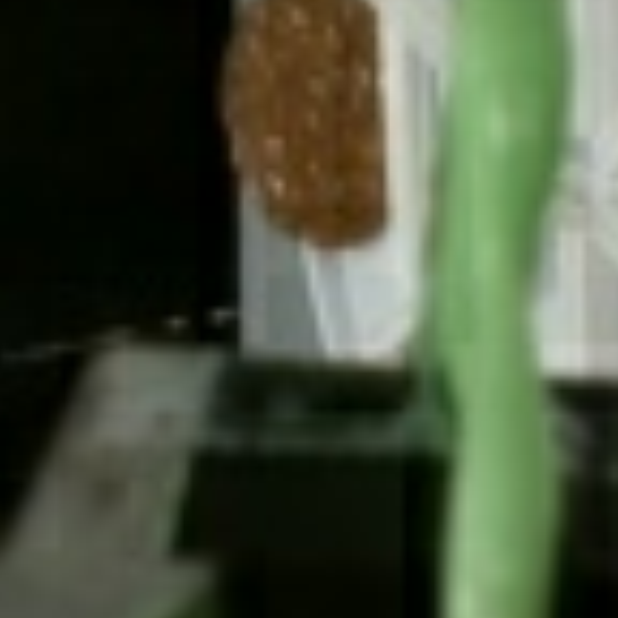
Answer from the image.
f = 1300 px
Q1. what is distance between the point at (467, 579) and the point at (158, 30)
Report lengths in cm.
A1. About 60.9 cm apart.

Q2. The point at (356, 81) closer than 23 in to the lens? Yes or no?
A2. Yes.

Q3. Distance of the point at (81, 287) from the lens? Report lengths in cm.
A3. The camera is 69.5 cm from the point at (81, 287).

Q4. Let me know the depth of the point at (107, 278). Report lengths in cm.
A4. I'd say 69.8 cm.

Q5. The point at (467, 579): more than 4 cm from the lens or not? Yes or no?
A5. Yes.

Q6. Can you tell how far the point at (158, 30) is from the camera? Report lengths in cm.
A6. I'd say 65.2 cm.

